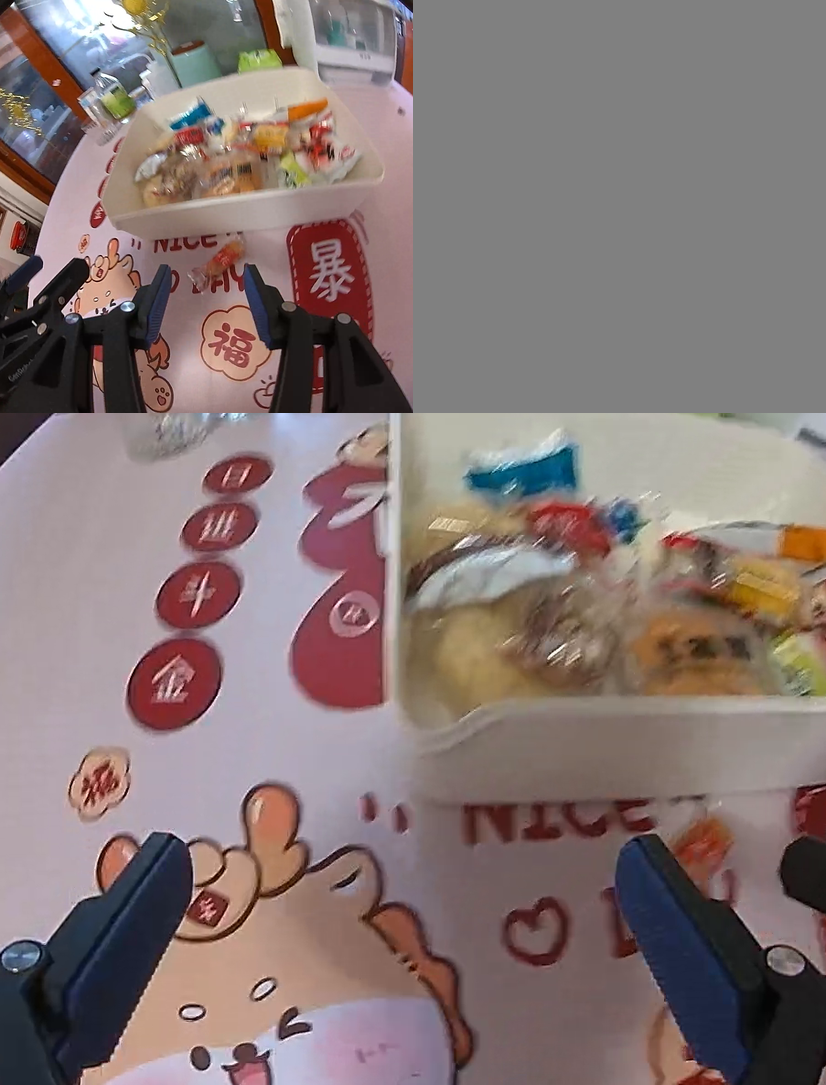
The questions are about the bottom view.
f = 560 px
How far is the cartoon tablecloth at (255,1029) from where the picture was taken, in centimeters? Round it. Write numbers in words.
Twenty centimetres.
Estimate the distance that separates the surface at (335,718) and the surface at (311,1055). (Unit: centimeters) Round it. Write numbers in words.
Sixteen centimetres.
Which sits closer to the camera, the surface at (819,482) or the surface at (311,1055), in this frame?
The surface at (311,1055).
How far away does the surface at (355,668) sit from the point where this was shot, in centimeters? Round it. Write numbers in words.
Twenty-nine centimetres.
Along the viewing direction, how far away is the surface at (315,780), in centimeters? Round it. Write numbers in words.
Twenty-five centimetres.
